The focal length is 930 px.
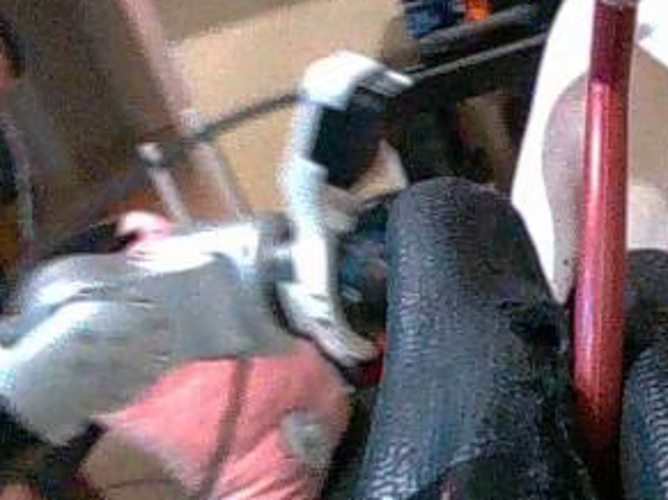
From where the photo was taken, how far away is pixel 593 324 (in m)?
0.071

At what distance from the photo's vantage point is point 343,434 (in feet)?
3.481

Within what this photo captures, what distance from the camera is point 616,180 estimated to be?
0.078 metres

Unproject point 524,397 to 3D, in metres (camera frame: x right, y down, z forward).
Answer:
(0.013, 0.010, 0.065)

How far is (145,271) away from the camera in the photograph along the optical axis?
0.420m

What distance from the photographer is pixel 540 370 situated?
0.223 feet

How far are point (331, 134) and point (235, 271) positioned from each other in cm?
8.6

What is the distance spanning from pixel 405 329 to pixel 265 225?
0.363 m

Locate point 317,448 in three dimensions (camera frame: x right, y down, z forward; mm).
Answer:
(-14, 211, 1021)

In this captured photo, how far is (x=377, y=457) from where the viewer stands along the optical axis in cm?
6.5

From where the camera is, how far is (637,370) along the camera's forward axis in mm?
69

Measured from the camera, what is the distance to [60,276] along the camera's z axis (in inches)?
16.38

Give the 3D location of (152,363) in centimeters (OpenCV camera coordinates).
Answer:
(-7.5, 4.8, 41.9)

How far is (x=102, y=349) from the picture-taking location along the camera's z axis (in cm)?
40.4
